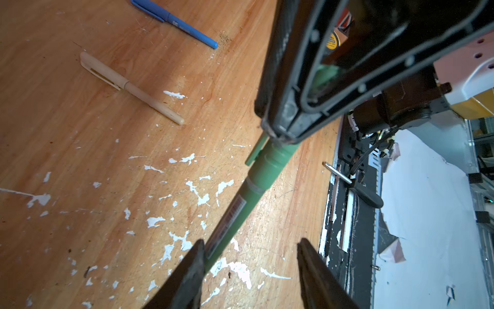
The approach depth from the fingertips to the paint flecks at pixel 204,199 is about 11.8 centimeters.
The lateral move that lines the hand up with the paint flecks at pixel 204,199 is 6.0 centimeters left.
